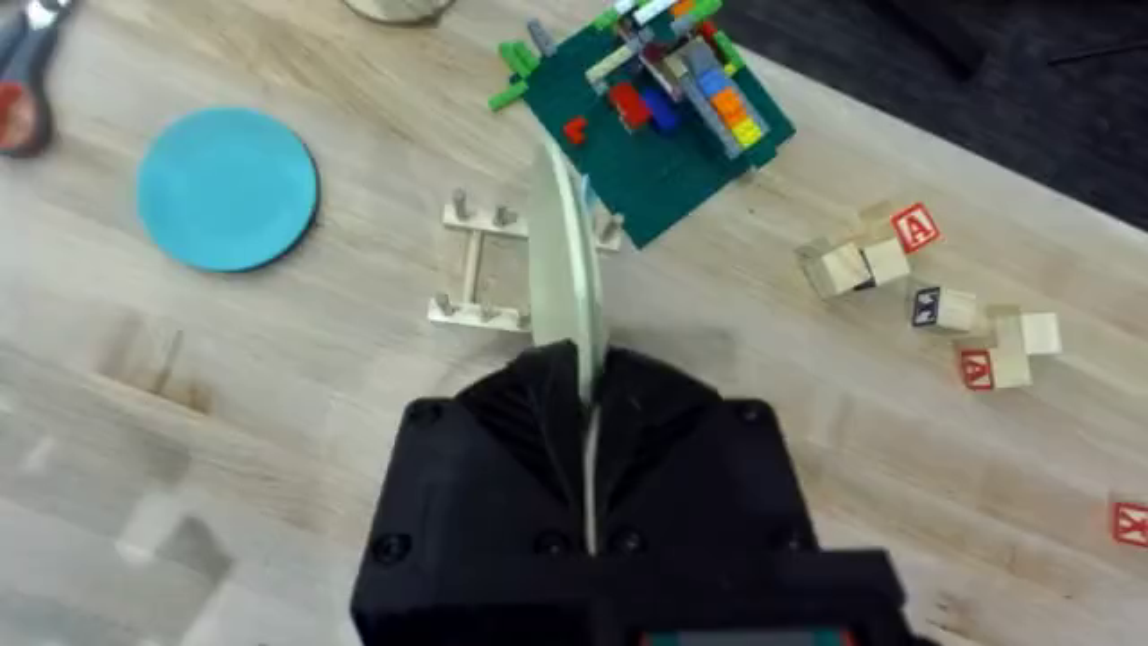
Input: I need the width of the pale blue plate at (228,176). (in centimeters)
Output: It's about 11.6 cm across.
Input: Find the distance between the pale blue plate at (228,176) and the camera. (in centimeters)
Output: It's roughly 44.9 cm from the lens.
